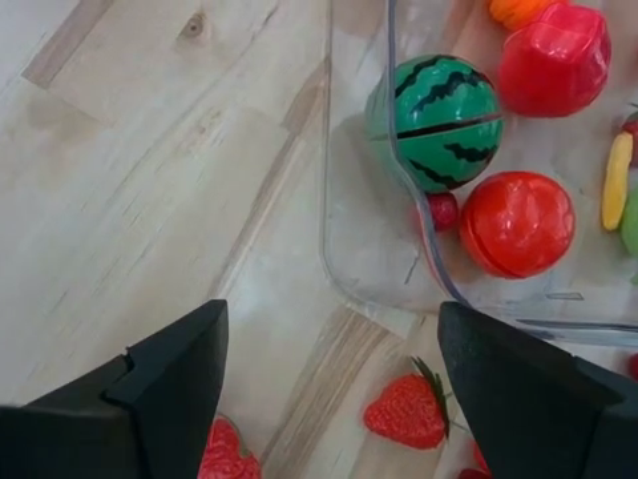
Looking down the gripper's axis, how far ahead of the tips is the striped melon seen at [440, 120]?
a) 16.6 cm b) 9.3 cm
b
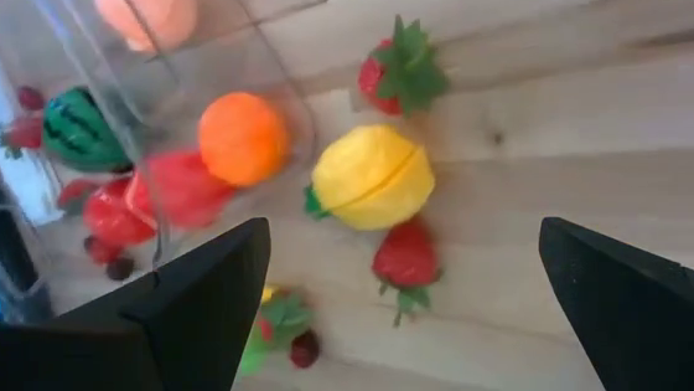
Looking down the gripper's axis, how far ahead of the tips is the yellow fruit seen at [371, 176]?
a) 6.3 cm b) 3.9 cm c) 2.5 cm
a
